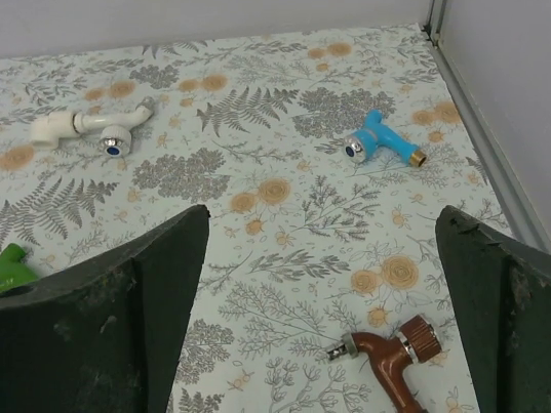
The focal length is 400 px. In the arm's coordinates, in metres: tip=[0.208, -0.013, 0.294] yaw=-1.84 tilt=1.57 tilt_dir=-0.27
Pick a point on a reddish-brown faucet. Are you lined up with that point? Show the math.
Reddish-brown faucet: pixel (416, 345)
Where the gripper would land, going straight down: (333, 382)
Error right in the image ≈ 0.075 m
Error up in the image ≈ 0.022 m
Image right, in the arm's axes = (cos(yaw), sin(yaw)) = (cos(-1.84), sin(-1.84)) = (-0.266, -0.964)
Image up, in the arm's axes = (-sin(yaw), cos(yaw)) = (0.964, -0.266)
Move = error right · image right + error up · image up = 0.075 · (-0.266, -0.964) + 0.022 · (0.964, -0.266) = (0.001, -0.078) m
Target = tip + move = (0.208, -0.013) + (0.001, -0.078) = (0.209, -0.091) m
Length of the move = √(0.001² + (-0.078)²) = 0.078 m
Lined up (within 0.02 m)? 0.078 ≥ 0.02, so no
